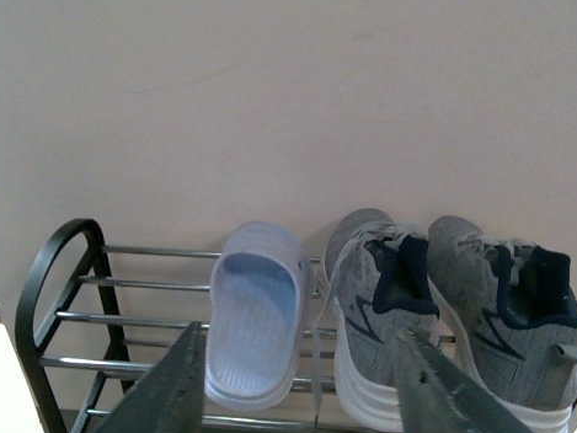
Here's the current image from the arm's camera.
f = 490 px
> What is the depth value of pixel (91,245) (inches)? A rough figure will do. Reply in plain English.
Pixel (91,245) sits 22 in from the camera.
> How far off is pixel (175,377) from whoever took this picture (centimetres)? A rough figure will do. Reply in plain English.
From where the picture was taken, pixel (175,377) is about 8 cm away.
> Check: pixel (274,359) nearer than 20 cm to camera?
no
